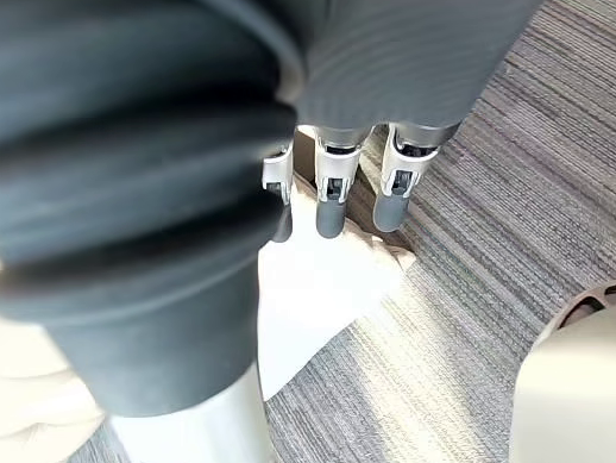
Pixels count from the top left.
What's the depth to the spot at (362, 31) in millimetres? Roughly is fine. 70 millimetres
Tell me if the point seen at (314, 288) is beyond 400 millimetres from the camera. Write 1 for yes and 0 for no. 1
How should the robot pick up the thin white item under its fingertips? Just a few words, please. Pinch an edge gently.
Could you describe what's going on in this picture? A robot hand with dark-tipped fingers hangs over a bright white item on a striped grey carpet. Sunlight falls across part of the floor, and a large, blurry dark and white piece fills much of the left side. A smooth pale object is partly visible at the lower right.
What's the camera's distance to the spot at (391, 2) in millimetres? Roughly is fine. 66 millimetres
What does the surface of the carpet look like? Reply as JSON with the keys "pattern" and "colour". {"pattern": "thin streaky stripes", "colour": "grey"}
